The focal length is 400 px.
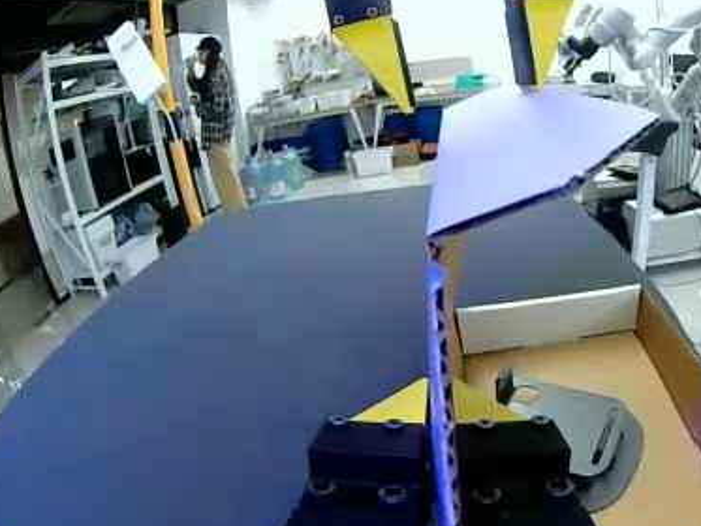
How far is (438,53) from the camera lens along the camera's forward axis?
163.62 inches

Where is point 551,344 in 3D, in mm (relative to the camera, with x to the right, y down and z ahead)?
(141, 61, 254)

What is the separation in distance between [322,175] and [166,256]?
12.920 feet

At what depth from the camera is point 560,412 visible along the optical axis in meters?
0.18

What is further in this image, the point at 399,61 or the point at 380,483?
the point at 399,61

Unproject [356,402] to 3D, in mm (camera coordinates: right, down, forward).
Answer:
(1, 95, 258)

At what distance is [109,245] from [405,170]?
2.87m

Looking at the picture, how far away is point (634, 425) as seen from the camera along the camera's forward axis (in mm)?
157

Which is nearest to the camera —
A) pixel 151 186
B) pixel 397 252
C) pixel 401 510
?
pixel 401 510

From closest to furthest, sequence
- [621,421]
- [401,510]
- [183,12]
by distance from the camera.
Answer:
[401,510], [621,421], [183,12]

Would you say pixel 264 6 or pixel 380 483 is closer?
pixel 380 483

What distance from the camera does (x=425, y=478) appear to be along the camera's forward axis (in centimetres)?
7.5

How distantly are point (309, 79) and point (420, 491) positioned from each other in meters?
5.14

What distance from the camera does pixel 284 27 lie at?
175.92 inches

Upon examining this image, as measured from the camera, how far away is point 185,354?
1.170 feet

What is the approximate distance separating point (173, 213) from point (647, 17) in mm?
5825

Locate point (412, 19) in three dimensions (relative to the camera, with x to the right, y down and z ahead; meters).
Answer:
(0.607, -2.891, 4.055)

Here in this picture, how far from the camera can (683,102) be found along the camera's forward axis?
1.21 meters

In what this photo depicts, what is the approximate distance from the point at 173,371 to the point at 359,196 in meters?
0.47

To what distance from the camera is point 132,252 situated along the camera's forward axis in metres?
2.70

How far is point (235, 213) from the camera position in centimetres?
78.4

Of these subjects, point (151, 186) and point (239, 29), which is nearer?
point (151, 186)

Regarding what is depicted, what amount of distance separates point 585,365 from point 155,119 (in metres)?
3.99
